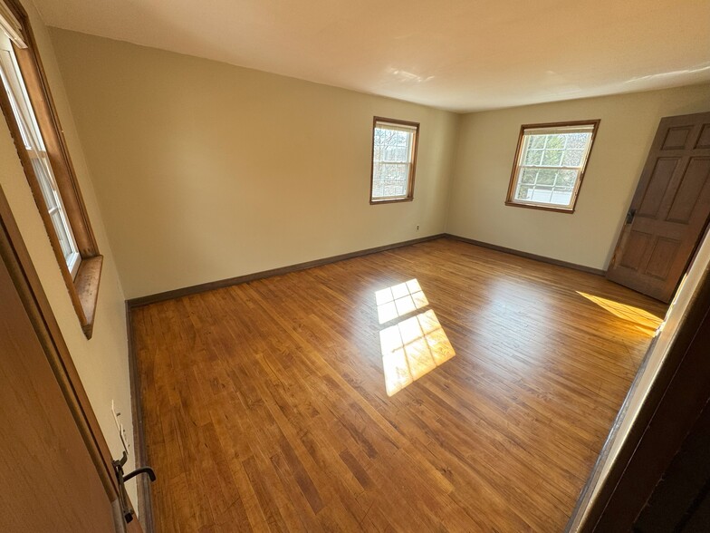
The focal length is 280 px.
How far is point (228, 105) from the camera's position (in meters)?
2.82

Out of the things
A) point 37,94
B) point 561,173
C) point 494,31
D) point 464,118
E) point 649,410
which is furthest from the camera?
point 464,118

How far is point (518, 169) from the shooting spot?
464 centimetres

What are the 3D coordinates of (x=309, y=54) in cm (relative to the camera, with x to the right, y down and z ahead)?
(-41, -188, 245)

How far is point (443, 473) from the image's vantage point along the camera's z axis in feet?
4.59

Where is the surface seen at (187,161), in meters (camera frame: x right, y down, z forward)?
(-1.67, -1.04, 2.75)

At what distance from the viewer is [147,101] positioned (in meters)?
2.45

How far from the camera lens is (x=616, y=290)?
11.7ft

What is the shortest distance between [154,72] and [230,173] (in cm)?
99

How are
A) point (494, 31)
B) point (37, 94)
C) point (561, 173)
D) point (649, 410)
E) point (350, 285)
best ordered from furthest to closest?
point (561, 173) > point (350, 285) > point (494, 31) > point (37, 94) > point (649, 410)

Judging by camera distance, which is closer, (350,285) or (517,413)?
(517,413)

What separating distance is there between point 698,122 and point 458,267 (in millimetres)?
2847

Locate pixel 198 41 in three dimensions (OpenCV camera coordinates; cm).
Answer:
(-127, -183, 224)

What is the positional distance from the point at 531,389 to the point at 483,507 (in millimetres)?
964

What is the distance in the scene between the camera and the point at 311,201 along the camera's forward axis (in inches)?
148

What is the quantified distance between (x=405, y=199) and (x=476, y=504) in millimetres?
4308

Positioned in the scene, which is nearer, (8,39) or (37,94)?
(8,39)

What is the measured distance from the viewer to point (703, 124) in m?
2.85

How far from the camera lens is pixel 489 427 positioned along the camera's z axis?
1649mm

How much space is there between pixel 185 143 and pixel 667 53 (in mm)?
4221

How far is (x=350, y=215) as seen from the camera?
4.26m

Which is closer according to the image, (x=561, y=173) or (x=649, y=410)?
(x=649, y=410)

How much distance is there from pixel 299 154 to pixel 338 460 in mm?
3189
